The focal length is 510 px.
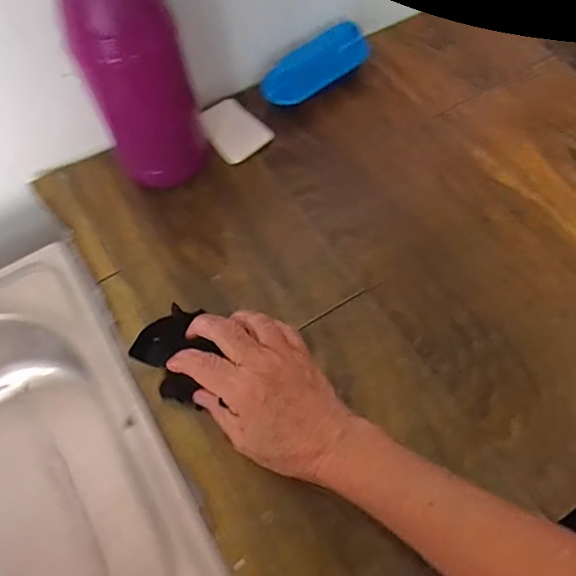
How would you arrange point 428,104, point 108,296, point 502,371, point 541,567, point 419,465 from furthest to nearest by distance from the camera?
point 428,104
point 108,296
point 502,371
point 419,465
point 541,567

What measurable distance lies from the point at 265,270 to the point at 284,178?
0.107 m

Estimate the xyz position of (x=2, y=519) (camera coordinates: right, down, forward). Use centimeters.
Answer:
(-27.6, 22.3, 49.7)

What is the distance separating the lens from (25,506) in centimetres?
50.0

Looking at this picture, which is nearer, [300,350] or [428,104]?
[300,350]

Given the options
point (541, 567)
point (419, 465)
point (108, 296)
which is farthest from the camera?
point (108, 296)

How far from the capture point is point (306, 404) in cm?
36.5

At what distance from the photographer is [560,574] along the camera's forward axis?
0.906 ft

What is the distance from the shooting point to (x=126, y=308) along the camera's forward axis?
1.488 ft

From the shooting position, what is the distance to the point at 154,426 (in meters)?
0.403

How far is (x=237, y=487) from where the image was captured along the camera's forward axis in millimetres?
383

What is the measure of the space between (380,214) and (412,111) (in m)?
0.137

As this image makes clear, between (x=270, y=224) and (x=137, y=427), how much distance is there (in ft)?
0.704

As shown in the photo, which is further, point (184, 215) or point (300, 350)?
point (184, 215)

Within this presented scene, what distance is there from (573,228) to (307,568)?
371 mm

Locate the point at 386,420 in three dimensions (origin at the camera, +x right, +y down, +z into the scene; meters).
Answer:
(0.077, 0.104, 0.403)

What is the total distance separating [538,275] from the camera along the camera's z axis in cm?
45.2

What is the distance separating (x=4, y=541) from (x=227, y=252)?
346mm

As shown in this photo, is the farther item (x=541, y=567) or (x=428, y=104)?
(x=428, y=104)

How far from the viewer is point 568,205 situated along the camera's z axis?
0.485 m

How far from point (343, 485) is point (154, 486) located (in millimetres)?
153

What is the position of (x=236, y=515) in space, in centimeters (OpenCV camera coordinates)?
(-3.7, 16.6, 37.5)

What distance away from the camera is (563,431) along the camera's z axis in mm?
394
